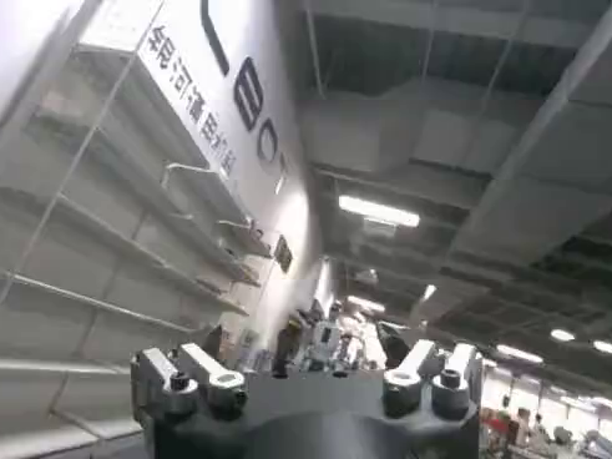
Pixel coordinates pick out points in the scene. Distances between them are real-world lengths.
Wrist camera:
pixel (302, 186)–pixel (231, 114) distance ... 2.89m.
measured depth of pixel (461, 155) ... 5.26m.
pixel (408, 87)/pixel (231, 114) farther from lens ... Pixel (408, 87).
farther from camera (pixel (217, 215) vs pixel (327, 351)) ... Pixel (327, 351).
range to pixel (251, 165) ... 4.42m.
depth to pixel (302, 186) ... 6.47m.
